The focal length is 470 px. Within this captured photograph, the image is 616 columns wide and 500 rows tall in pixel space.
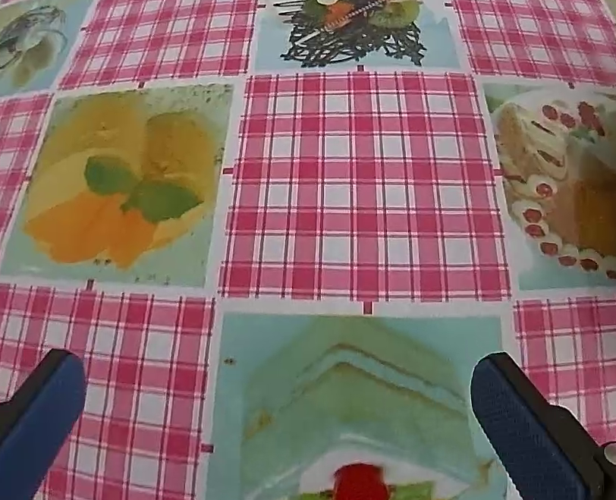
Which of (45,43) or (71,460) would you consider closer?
(71,460)

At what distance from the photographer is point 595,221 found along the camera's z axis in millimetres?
192

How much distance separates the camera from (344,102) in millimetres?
227

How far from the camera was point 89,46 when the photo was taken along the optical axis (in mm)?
264

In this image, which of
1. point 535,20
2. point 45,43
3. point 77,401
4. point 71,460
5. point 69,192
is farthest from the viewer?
point 45,43

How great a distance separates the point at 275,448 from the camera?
16.4 cm

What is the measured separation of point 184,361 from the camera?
18.0 centimetres

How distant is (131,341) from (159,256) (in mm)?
40

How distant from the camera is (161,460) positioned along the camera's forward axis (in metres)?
0.163

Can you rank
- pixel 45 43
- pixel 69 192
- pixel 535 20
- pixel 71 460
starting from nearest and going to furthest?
pixel 71 460
pixel 69 192
pixel 535 20
pixel 45 43

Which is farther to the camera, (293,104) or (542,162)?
(293,104)

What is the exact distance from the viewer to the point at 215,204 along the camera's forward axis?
209 mm

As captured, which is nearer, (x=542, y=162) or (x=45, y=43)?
(x=542, y=162)

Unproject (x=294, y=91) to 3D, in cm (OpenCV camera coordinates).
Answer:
(-0.6, -8.2, 23.2)

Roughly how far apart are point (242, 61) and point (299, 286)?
0.444ft

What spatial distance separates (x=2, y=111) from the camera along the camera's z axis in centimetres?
24.5

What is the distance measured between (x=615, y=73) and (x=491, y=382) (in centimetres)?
23.9

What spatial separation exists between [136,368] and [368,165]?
0.136m

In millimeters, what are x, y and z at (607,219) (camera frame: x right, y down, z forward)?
(146, -12, 192)

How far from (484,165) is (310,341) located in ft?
0.376

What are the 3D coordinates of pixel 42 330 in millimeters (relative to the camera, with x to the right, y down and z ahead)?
(-121, 39, 188)

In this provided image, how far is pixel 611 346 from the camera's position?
0.555 ft

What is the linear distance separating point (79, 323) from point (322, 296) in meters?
0.108
